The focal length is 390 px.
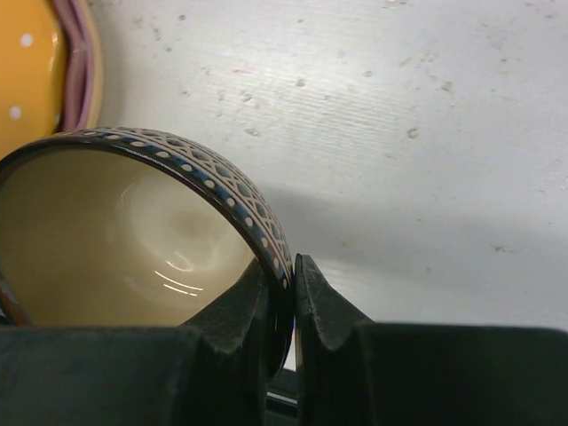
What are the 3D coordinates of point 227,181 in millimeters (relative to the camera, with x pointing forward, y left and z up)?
(118, 17, 10)

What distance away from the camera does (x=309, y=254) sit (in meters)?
0.259

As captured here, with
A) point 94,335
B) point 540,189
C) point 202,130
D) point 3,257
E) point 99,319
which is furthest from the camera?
point 202,130

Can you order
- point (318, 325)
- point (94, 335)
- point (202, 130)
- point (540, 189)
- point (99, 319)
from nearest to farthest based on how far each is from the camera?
point (94, 335) < point (318, 325) < point (99, 319) < point (540, 189) < point (202, 130)

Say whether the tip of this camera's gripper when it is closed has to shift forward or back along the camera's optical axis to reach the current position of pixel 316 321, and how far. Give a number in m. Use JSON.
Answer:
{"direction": "back", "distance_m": 0.069}

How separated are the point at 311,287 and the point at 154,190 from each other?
0.097 metres

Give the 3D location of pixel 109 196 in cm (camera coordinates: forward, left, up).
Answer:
(16.1, 7.3, 0.7)

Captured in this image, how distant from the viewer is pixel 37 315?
0.145m

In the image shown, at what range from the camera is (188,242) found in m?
0.178

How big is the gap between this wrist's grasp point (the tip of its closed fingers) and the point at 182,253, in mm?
55

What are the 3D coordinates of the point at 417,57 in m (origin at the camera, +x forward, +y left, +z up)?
(0.233, -0.082, 0.095)

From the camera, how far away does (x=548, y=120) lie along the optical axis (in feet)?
0.726

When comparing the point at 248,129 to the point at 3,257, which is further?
the point at 248,129

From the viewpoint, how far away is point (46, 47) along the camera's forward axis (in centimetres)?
22.9

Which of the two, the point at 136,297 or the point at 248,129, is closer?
the point at 136,297

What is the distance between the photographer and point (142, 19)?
266mm

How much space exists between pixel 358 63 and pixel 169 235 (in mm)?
157

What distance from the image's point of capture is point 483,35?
0.224 m

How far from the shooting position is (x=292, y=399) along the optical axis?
27.8 cm

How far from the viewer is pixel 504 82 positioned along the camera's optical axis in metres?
0.224

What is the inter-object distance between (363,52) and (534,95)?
104 mm

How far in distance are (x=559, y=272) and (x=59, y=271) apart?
0.267 metres

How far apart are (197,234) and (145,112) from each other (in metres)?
0.138

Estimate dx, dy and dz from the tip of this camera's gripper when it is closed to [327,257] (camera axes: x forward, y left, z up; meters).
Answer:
(0.108, -0.029, -0.012)

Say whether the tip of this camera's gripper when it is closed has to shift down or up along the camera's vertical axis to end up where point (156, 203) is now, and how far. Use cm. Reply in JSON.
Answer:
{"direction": "up", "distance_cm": 2.2}

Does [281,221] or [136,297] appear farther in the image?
[281,221]

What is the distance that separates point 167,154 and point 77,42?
171 millimetres
